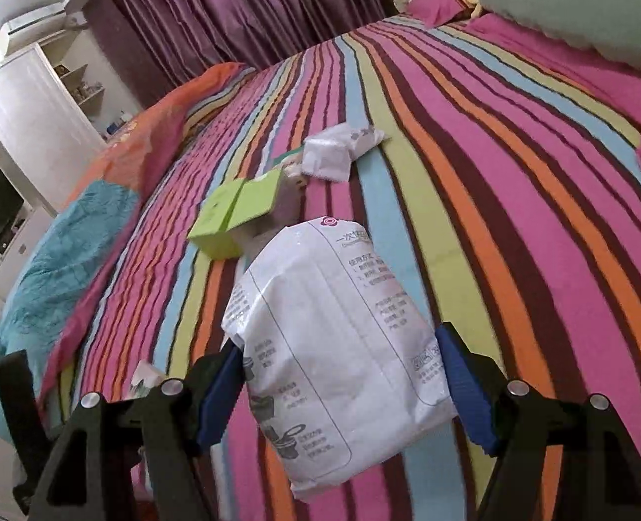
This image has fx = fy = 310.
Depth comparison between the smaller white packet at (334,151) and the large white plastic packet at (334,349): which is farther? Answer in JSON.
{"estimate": "smaller white packet"}
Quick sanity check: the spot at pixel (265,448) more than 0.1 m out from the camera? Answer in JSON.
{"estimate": true}
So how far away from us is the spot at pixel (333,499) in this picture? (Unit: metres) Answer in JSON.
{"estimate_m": 0.152}
